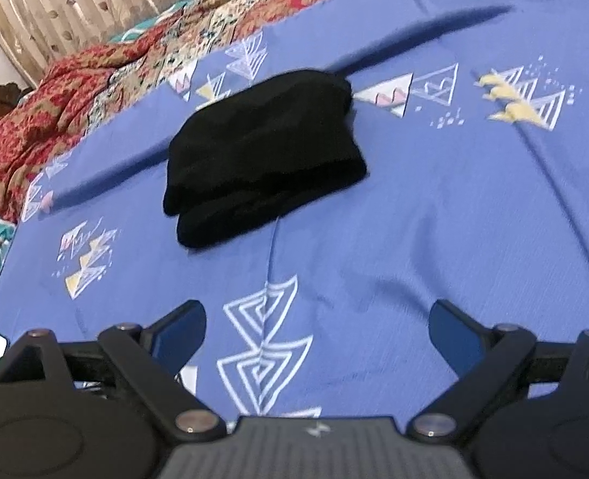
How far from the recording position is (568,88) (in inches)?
11.87

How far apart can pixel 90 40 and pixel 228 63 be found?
1.091 meters

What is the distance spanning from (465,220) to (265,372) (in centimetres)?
18.0

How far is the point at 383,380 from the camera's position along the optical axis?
223mm

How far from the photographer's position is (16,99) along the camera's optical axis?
1309 millimetres

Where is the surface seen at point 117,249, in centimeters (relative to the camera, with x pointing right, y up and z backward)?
(-24.6, -1.7, -51.8)

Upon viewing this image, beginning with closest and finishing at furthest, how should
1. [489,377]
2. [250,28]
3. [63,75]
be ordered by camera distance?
[489,377] → [250,28] → [63,75]

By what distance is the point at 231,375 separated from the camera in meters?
0.284

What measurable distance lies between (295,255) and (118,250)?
30.2cm

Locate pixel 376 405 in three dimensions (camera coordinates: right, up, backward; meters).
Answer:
(0.046, -0.097, -0.214)

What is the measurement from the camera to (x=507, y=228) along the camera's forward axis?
24.7cm

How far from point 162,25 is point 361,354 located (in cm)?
122.7

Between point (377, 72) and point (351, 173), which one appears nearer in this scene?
point (351, 173)

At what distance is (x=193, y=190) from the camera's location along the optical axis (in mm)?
393

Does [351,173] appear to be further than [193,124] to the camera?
No

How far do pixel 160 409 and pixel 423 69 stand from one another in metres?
0.509

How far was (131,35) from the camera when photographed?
1215 millimetres

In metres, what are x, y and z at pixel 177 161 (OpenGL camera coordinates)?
(-0.134, 0.087, -0.435)

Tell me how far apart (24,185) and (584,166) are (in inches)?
44.39

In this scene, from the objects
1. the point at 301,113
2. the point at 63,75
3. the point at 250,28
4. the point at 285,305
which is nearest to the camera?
the point at 285,305

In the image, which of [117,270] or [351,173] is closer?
[351,173]

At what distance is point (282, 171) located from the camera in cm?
37.4

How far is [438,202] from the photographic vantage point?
0.298 m
